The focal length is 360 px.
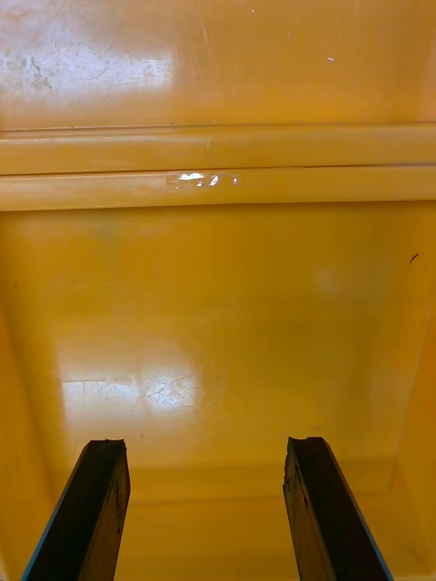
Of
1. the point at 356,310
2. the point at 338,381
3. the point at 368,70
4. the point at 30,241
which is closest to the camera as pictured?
the point at 368,70

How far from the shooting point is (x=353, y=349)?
0.861ft

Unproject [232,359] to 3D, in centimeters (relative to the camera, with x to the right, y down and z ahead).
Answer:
(1.7, 5.7, 26.2)

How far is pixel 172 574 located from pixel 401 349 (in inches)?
9.76

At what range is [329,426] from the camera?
28.7 centimetres

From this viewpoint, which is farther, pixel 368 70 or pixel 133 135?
pixel 368 70

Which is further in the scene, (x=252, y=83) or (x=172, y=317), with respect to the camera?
(x=172, y=317)

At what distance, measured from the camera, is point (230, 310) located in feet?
0.816

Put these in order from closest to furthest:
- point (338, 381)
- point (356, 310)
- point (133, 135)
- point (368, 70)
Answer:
point (133, 135) < point (368, 70) < point (356, 310) < point (338, 381)

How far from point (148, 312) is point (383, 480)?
0.254 metres

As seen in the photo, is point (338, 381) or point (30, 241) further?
point (338, 381)

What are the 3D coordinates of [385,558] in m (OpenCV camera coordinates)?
(0.140, 0.220, 0.280)

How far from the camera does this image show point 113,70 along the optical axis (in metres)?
0.196

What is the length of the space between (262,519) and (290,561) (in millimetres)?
34

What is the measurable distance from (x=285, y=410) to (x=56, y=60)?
0.279 metres

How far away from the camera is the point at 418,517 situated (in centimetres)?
28.9

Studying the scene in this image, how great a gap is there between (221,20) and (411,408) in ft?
0.979

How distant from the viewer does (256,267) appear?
238 mm

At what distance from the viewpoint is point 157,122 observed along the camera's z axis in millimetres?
205

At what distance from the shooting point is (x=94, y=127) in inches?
8.10

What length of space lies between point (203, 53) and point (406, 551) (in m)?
0.387

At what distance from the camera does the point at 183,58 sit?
19.4 centimetres

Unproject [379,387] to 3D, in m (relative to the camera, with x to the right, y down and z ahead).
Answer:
(0.132, 0.082, 0.275)
